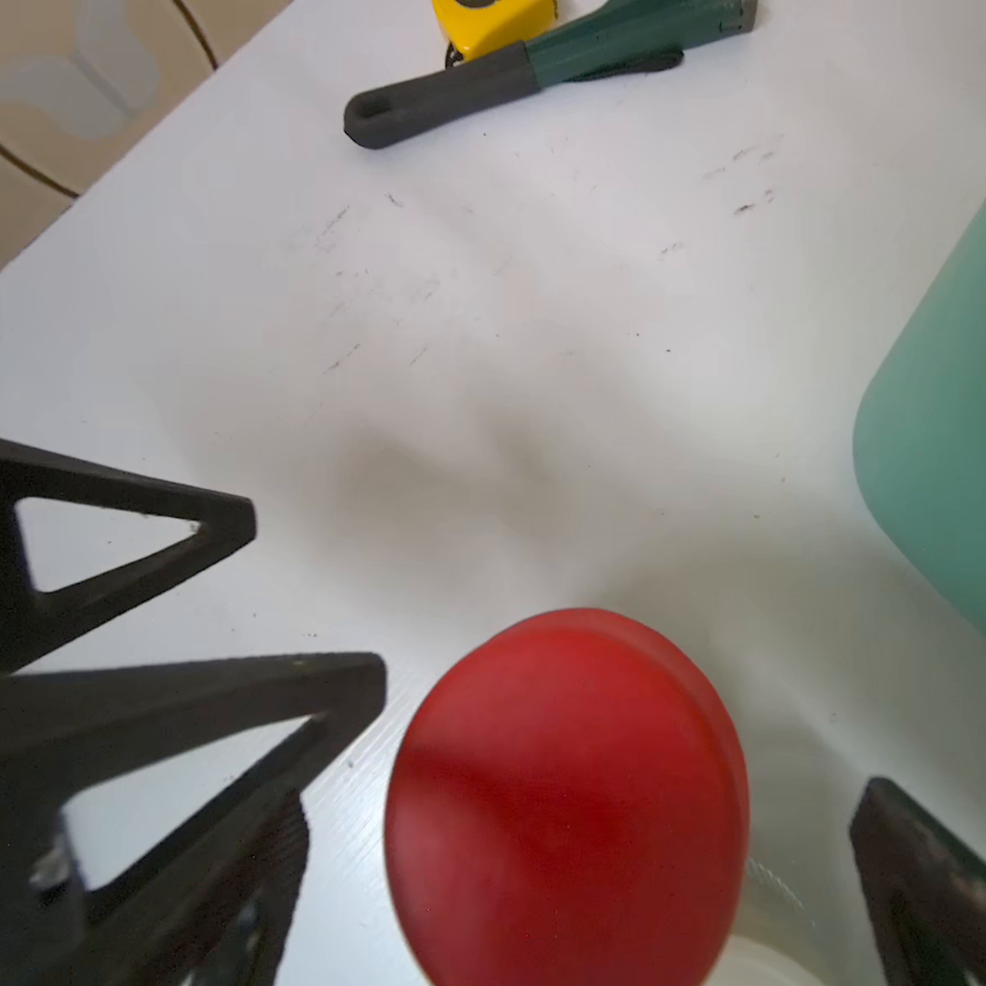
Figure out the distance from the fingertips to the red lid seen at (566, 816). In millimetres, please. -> Around 3 millimetres
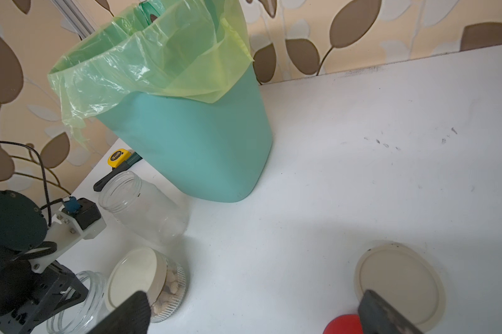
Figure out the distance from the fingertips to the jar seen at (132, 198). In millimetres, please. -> Around 272 millimetres
